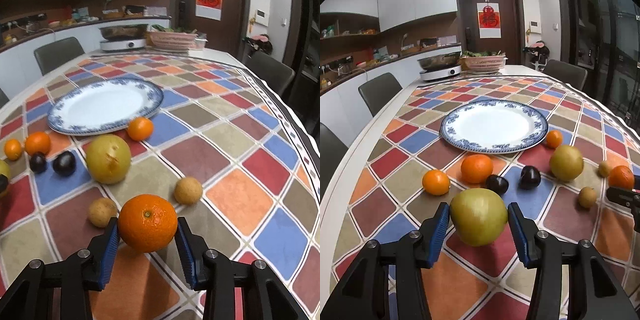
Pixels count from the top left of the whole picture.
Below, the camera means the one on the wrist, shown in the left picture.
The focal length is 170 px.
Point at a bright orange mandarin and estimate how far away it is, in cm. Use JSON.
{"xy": [147, 227], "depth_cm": 9.7}
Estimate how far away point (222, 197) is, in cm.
17.0
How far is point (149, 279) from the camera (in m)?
0.122
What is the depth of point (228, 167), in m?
0.196
